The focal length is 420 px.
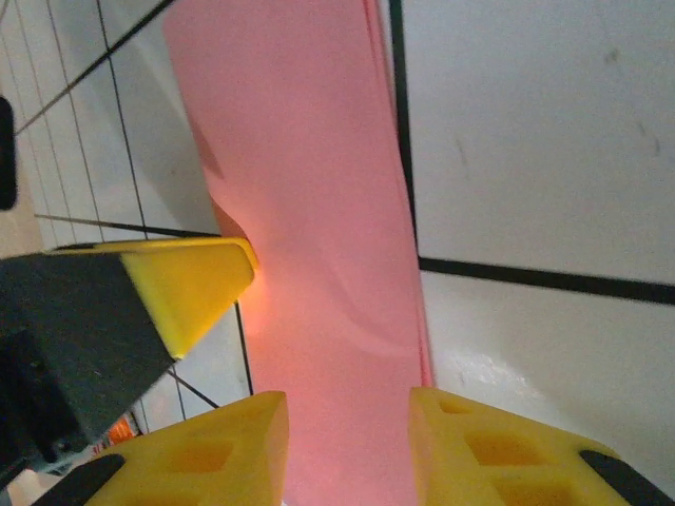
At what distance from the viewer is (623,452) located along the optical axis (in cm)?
8.4

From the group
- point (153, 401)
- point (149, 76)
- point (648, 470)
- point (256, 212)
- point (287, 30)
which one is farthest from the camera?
point (153, 401)

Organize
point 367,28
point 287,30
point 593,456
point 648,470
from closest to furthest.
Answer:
1. point 593,456
2. point 648,470
3. point 367,28
4. point 287,30

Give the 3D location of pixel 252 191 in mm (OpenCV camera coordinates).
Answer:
(-32, -25, 159)

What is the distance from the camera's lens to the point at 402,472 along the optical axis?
0.134 metres

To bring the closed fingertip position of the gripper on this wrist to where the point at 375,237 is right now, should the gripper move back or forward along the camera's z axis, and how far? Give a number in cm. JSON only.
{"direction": "forward", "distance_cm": 2.6}

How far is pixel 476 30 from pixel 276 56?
0.068 m

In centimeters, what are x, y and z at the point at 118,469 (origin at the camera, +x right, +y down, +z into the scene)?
(-3.2, 3.1, 6.1)

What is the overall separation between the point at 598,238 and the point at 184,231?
186 mm

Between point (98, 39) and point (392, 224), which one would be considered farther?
point (98, 39)

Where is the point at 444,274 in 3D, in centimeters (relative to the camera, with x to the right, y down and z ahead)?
(2.7, 0.4, 10.5)

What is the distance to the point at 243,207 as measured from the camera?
166 millimetres

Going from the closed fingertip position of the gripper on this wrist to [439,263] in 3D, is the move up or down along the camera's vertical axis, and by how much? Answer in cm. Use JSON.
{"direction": "up", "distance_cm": 3.3}

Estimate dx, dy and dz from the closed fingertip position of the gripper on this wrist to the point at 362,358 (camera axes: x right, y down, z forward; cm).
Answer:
(0.6, -0.1, 4.2)

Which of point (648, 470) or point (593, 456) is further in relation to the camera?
point (648, 470)

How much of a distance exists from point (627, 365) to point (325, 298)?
8.7cm

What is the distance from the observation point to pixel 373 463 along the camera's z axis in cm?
14.4

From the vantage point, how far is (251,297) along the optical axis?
17.8 cm

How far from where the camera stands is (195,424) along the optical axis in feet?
0.243

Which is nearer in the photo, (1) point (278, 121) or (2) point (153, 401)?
(1) point (278, 121)

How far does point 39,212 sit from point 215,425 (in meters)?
0.565

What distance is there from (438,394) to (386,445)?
64 mm

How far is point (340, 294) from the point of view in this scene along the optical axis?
0.136m

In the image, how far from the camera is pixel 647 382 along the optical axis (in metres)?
0.078

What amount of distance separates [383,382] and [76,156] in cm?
32.3

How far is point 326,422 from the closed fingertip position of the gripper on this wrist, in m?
0.072

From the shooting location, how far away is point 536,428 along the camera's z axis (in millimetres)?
69
